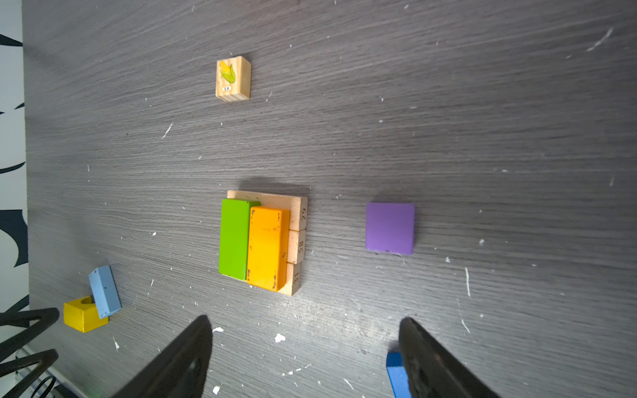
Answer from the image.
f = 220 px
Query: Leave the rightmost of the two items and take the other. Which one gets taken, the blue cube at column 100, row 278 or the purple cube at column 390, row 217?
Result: The blue cube
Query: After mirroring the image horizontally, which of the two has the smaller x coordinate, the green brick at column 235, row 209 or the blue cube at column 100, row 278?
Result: The green brick
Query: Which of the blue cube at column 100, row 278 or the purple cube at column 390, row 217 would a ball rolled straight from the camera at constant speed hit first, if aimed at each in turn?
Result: The purple cube
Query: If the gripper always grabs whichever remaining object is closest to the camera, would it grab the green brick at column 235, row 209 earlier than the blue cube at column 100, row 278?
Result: Yes
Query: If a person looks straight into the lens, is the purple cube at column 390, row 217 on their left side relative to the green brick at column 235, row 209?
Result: Yes
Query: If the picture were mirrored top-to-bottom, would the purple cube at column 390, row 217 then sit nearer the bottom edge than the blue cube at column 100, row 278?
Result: Yes
